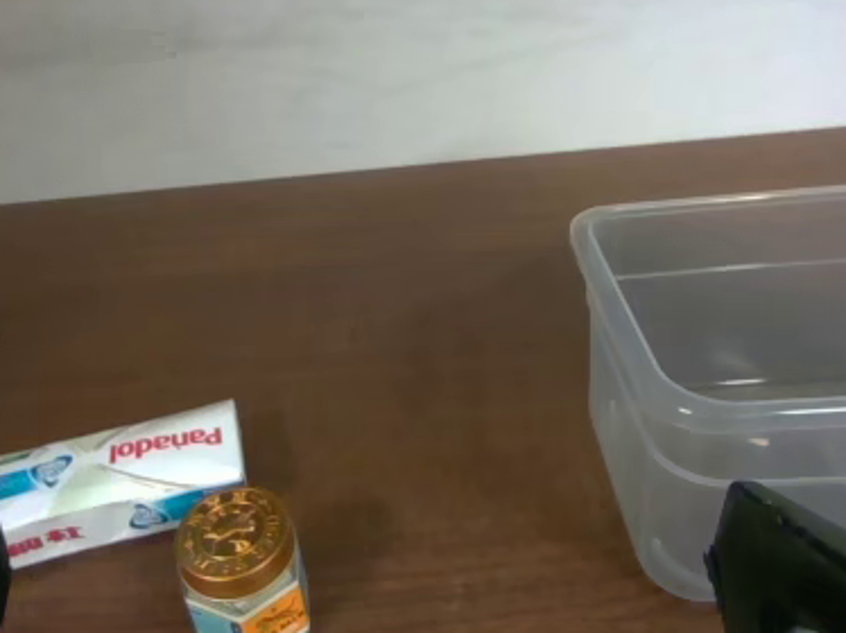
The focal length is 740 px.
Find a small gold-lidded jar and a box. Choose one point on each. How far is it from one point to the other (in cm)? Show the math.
Small gold-lidded jar: pixel (236, 548), depth ~ 23.8 cm
Box: pixel (89, 491), depth ~ 29.6 cm
Offset across the image ~ 7.0 cm
Depth offset = 29.6 - 23.8 = 5.8 cm
Straight-line distance = sqrt(offset across the image**2 + depth offset**2) = sqrt(7.0**2 + 5.8**2) = 9.1 cm
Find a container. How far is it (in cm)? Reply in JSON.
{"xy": [840, 328], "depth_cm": 32.4}
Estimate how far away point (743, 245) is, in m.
0.30
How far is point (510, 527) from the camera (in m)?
0.29
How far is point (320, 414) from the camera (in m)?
0.37
